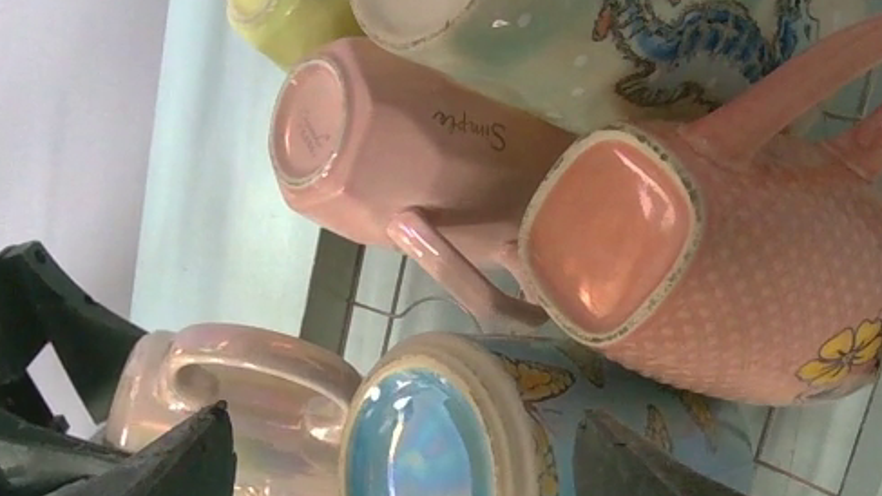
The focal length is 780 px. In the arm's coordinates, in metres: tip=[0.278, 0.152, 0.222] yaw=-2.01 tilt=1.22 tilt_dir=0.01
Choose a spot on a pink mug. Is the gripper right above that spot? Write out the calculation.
Pink mug: at (721, 236)
Spot straight below the gripper: (835, 421)
Offset right in the image ≈ 0.032 m (measured parallel to the ground, though from here the point appears left of the landing spot)
Offset up in the image ≈ 0.040 m
Image right, in the arm's axes = (cos(yaw), sin(yaw)) = (cos(-2.01), sin(-2.01)) = (-0.425, -0.905)
Image up, in the arm's axes = (-sin(yaw), cos(yaw)) = (0.905, -0.425)
Move = offset right × image right + offset up × image up = 0.032 × (-0.425, -0.905) + 0.040 × (0.905, -0.425) = (0.023, -0.046) m
Target = tip + move = (0.278, 0.152) + (0.023, -0.046) = (0.301, 0.106) m
Distance to move = √(0.023² + (-0.046)²) = 0.051 m
Lined up (within 0.02 m)? 0.051 ≥ 0.02, so no
